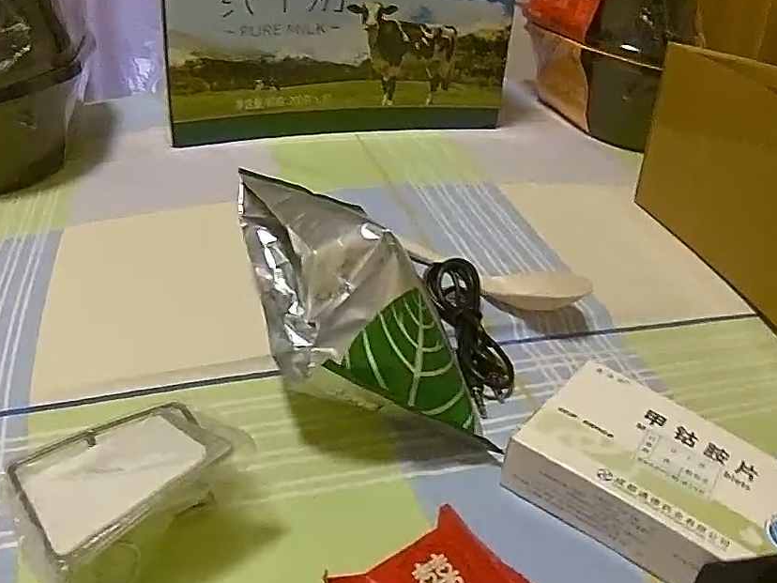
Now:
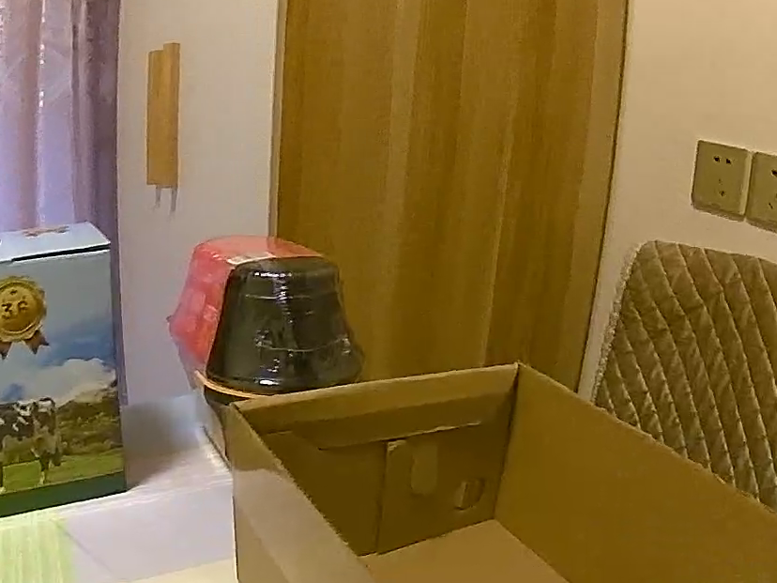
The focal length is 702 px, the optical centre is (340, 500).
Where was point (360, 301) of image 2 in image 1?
hidden
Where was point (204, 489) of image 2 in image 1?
[568, 139]
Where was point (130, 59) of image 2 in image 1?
out of view
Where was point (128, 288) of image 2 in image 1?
hidden
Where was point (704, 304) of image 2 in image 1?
out of view
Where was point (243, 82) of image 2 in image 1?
out of view
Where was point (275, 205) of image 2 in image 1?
out of view
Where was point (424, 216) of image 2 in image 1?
out of view
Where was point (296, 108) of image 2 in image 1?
out of view
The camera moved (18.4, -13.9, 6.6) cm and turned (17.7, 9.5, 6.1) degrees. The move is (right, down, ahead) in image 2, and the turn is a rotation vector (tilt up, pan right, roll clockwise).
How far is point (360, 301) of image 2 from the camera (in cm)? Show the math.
Same point in image 1: hidden, so can't triangulate
Depth by eye ≈ 76.1 cm
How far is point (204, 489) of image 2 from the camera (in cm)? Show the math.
Same point in image 1: (568, 139)
Lens distortion: too large to triangulate
Depth by eye ≈ 55.6 cm
